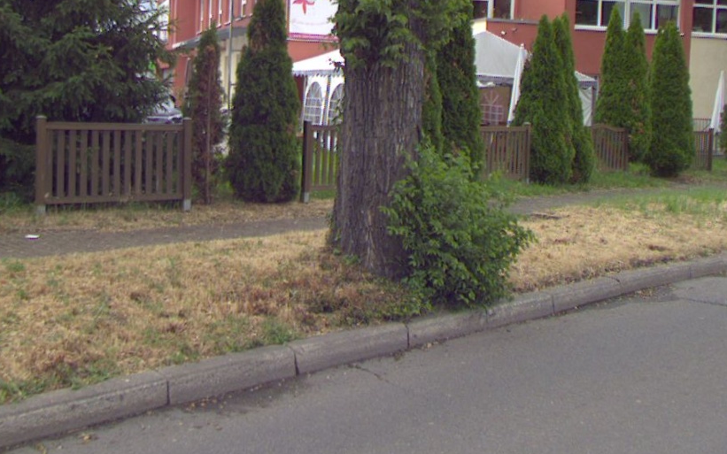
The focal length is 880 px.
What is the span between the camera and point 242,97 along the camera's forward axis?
11.8 m

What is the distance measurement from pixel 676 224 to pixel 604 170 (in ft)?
23.8

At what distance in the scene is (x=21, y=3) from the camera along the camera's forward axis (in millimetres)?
11006

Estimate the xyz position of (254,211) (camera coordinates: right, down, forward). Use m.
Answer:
(-1.38, -0.17, 11.12)

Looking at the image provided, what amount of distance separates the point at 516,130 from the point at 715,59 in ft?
49.0

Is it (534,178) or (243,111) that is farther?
(534,178)

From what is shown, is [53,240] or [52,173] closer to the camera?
[53,240]

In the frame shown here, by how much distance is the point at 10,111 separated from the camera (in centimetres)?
1004

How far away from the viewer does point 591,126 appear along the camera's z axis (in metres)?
17.6

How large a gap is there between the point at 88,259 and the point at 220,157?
5.12 metres

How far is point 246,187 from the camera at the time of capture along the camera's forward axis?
470 inches

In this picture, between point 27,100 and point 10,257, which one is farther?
point 27,100

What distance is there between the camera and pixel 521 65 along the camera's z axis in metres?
17.9

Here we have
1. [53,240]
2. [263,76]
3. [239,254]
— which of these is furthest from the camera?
[263,76]

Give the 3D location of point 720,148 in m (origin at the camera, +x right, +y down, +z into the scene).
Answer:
(9.58, -2.15, 25.60)

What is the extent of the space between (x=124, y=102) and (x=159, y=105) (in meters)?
0.62

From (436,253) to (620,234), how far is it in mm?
4185

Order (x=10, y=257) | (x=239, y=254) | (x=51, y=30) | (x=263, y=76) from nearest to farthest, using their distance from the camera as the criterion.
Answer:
(x=10, y=257) < (x=239, y=254) < (x=51, y=30) < (x=263, y=76)

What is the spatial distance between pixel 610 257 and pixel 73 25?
6.88m

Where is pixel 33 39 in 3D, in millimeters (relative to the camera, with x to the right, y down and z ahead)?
(-3996, -2165, 10092)

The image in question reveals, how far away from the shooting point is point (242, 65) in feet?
38.2

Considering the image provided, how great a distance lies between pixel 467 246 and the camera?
21.9 feet

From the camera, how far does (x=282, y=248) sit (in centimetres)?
740
